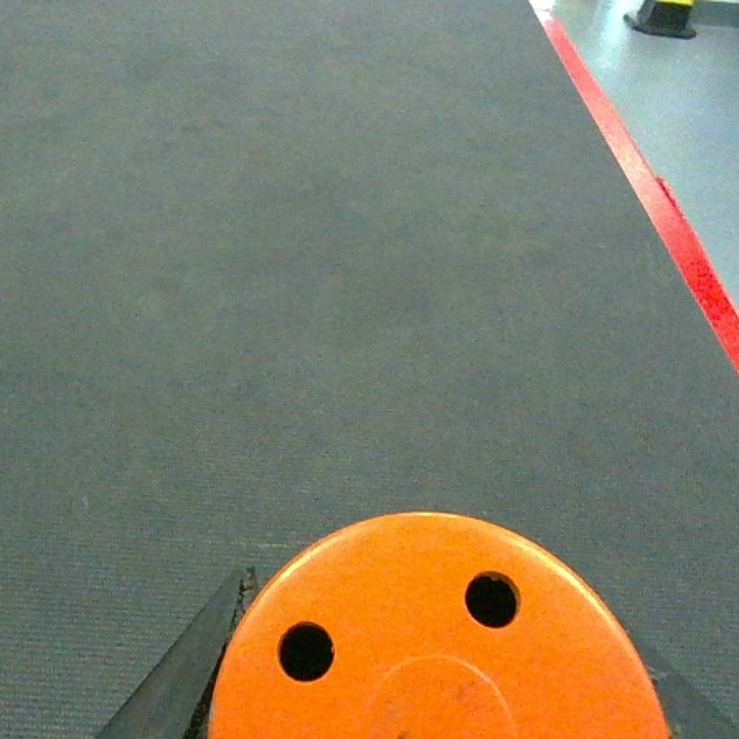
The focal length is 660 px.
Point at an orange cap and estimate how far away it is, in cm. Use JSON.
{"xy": [424, 652], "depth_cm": 6.8}
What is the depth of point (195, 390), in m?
0.340
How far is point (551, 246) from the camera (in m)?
0.470
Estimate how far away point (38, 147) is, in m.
0.506
